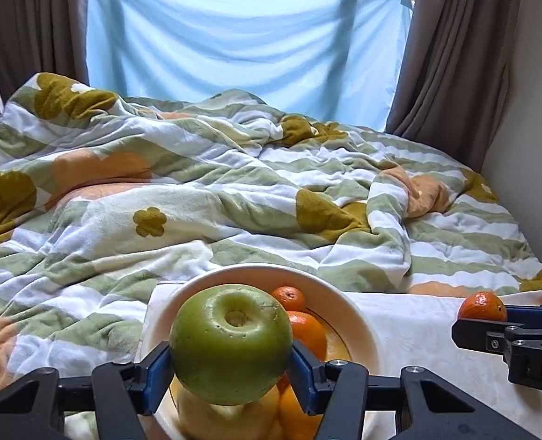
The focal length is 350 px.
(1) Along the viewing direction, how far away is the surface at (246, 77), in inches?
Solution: approx. 52.5 in
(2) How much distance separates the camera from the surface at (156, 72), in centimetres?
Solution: approx. 128.6 cm
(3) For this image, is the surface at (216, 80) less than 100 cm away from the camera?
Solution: no
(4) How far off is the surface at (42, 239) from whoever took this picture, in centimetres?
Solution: approx. 59.7 cm
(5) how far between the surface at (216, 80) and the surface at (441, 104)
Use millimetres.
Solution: approx. 903 mm
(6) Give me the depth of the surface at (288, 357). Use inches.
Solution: approx. 4.8 in
